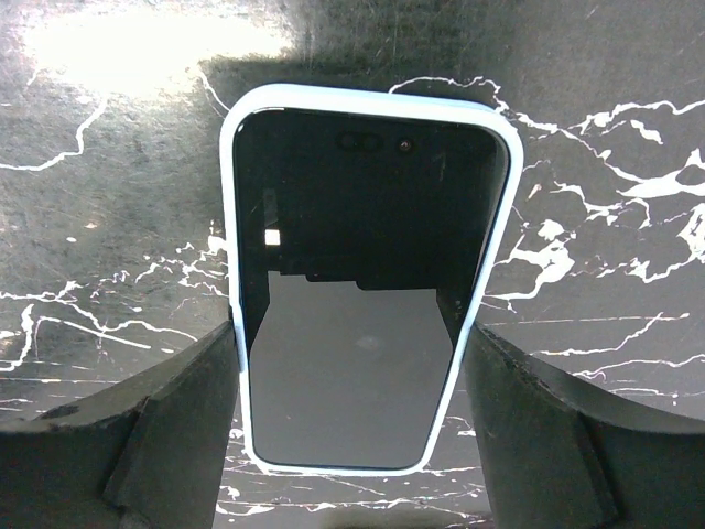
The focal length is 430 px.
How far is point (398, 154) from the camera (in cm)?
10.6
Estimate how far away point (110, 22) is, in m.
0.097
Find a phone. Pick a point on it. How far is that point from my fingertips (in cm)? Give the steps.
Where the fingertips would meet: at (351, 325), depth ~ 14.9 cm
Phone: at (368, 198), depth ~ 11.3 cm
Forward = object depth - fingertip depth = 11.3 - 14.9 = -3.6 cm
Right of the fingertips ~ 0.5 cm
Down from the fingertips ~ -3.8 cm
Total distance = sqrt(forward**2 + right**2 + down**2) = sqrt((-3.6)**2 + 0.5**2 + (-3.8)**2) = 5.3 cm
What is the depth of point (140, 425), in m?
0.075
